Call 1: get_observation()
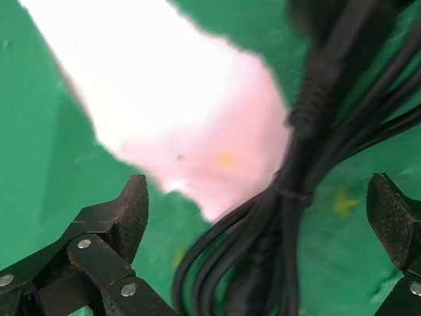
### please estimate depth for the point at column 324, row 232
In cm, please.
17.2

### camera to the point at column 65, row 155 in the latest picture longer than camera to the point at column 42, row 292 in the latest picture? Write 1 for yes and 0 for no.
1

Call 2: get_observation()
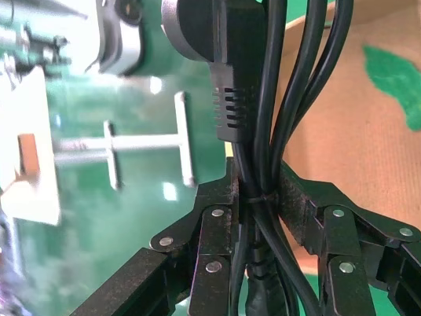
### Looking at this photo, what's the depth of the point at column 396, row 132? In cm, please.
27.9

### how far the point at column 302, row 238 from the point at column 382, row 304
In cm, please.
24.0

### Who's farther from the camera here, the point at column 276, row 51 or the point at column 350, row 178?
point at column 350, row 178

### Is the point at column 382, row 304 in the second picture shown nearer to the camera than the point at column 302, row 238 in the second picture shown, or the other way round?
point at column 302, row 238 in the second picture shown

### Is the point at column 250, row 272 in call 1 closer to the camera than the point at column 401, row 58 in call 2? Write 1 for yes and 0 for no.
1

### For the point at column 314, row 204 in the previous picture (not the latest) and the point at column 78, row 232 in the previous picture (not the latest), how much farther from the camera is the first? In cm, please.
5.4

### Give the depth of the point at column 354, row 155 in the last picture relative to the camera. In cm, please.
30.7

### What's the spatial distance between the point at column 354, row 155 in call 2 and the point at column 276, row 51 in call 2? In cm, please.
21.5

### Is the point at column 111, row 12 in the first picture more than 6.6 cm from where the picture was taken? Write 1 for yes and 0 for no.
1

